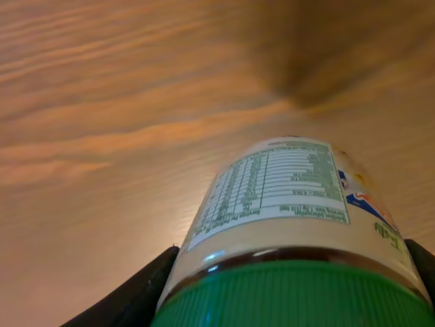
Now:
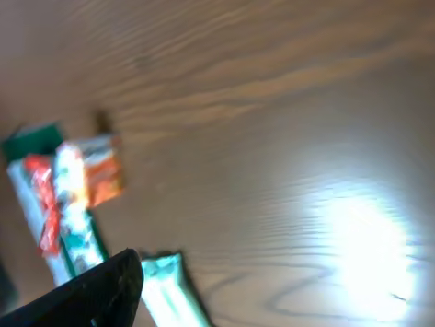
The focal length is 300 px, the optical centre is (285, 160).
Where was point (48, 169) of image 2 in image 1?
out of view
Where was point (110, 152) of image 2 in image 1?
out of view
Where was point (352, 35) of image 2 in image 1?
[229, 90]
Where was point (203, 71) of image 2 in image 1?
[39, 115]
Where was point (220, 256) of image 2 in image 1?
out of view
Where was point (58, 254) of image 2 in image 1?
out of view
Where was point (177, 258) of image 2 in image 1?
out of view
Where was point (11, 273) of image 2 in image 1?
out of view
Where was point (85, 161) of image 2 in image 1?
out of view
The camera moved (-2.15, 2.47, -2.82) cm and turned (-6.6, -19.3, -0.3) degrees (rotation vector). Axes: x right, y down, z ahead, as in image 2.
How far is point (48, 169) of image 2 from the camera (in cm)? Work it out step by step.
In image 1: out of view, so can't triangulate
Depth by eye ≈ 38.4 cm
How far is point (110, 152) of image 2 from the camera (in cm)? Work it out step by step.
In image 1: out of view, so can't triangulate
Depth by eye ≈ 35.2 cm
